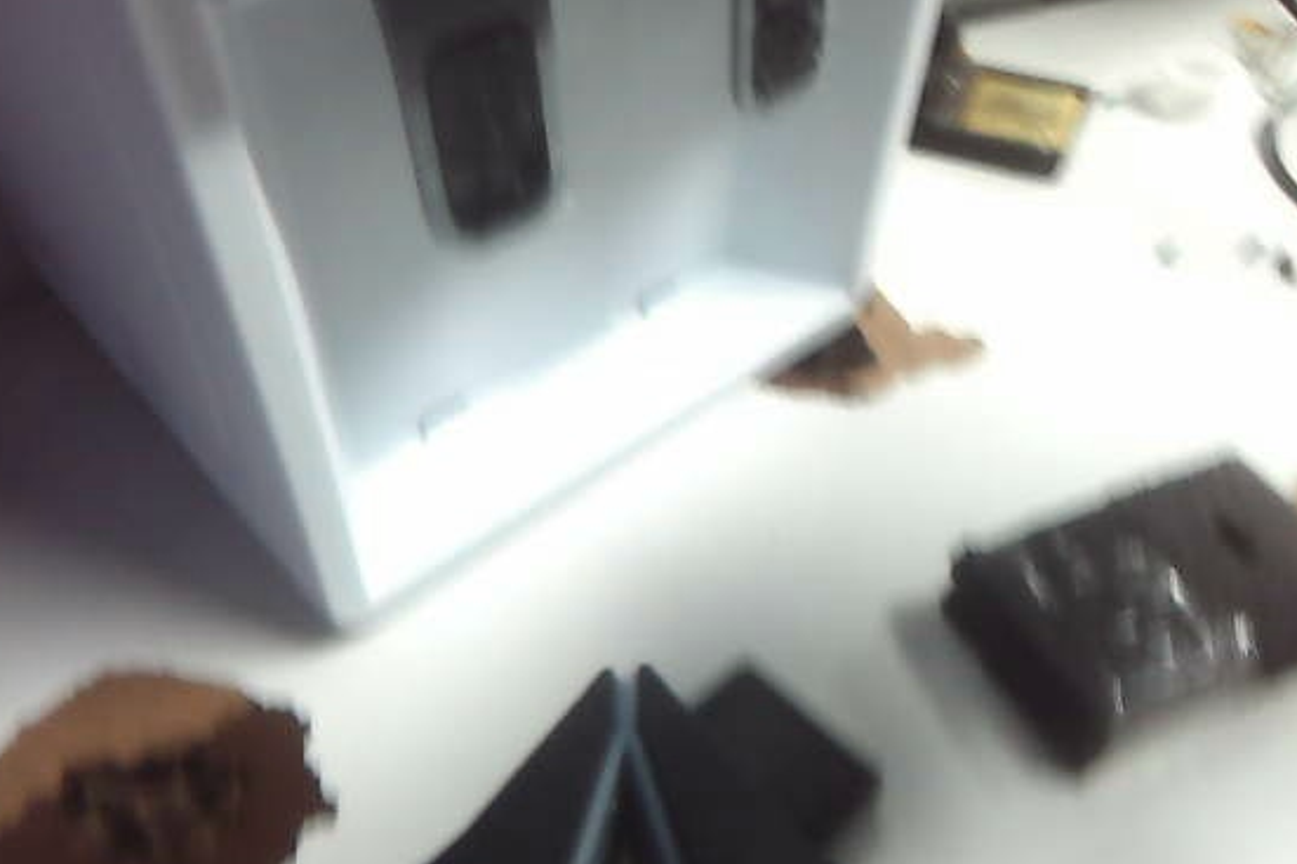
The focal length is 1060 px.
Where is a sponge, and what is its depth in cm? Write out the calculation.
Position in the image: (1159, 603)
Edges: (1110, 501), (1201, 697)
Size in pixels = √((1201 - 1110)² + (697 - 501)²) = 216 px
Actual size ≈ 6.5 cm
Distance from the camera = focal length × actual size / size in pixels = 1060 × 6.5 / 216 = 31.9 cm
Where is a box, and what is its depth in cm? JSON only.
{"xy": [796, 747], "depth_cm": 29.3}
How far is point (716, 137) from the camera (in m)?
0.386
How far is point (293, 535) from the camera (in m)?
0.316
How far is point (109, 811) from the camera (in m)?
0.311
